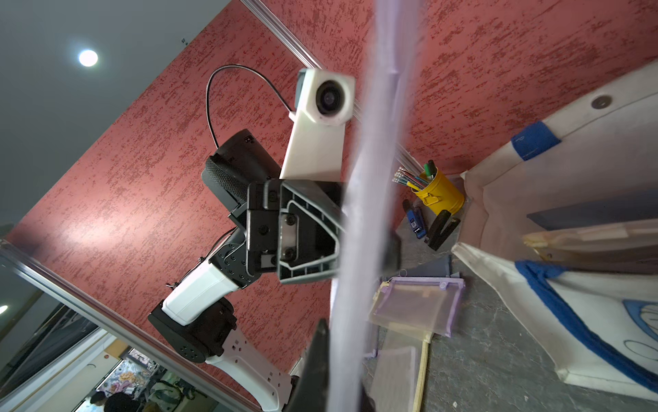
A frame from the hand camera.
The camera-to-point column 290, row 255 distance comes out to 15.5 centimetres.
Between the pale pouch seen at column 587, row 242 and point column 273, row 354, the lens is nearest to the pale pouch seen at column 587, row 242.
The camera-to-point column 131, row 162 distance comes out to 73.4 centimetres.
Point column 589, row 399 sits 27.1 centimetres from the camera.
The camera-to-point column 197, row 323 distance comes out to 40.5 centimetres.
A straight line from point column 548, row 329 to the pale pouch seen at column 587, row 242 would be 16.1 centimetres long.
